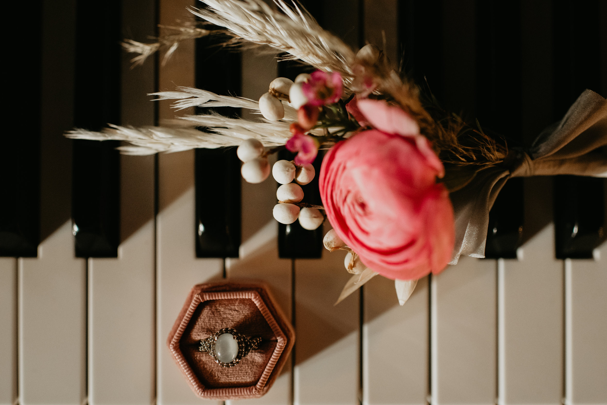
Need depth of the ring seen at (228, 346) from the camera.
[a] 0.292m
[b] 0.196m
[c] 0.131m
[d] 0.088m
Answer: c
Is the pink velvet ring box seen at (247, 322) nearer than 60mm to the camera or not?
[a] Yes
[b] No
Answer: b
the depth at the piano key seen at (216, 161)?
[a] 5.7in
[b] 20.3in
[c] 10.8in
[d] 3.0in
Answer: a
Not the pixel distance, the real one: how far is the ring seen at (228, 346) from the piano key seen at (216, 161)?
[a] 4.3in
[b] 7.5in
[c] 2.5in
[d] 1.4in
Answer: c
